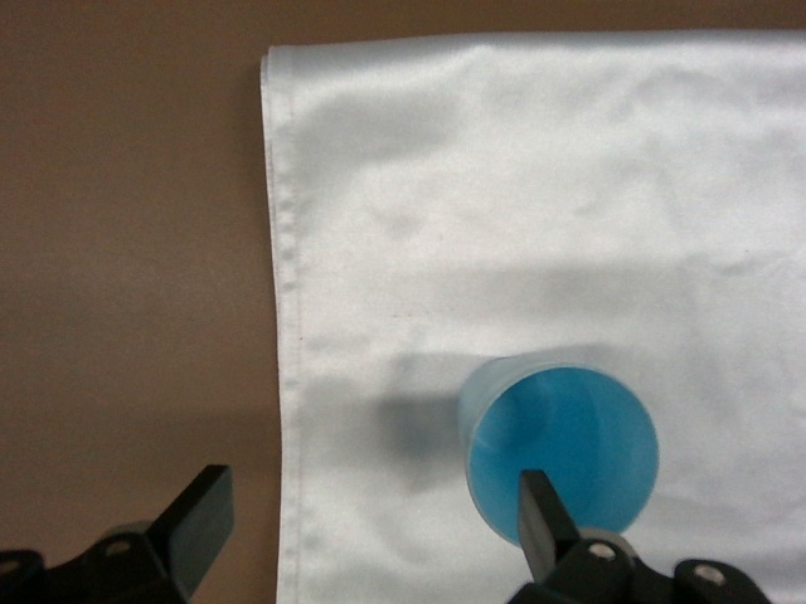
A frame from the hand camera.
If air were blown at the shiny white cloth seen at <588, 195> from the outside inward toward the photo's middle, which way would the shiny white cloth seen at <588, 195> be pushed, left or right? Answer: Left.
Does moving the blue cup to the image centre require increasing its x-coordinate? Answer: No.
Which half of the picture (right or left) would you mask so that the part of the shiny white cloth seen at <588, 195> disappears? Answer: Right.
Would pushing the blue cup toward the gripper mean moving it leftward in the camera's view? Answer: Yes.
